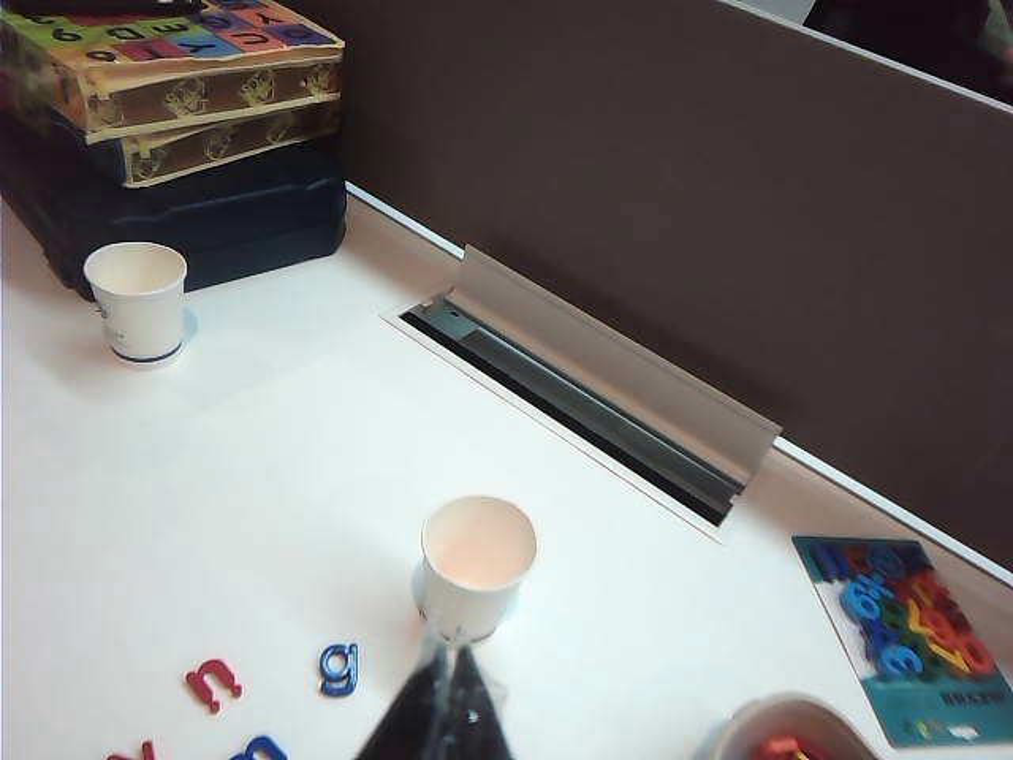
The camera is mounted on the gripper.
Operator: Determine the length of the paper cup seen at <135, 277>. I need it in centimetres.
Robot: 9.8 cm
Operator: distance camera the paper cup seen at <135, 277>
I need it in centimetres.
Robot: 59.6 cm
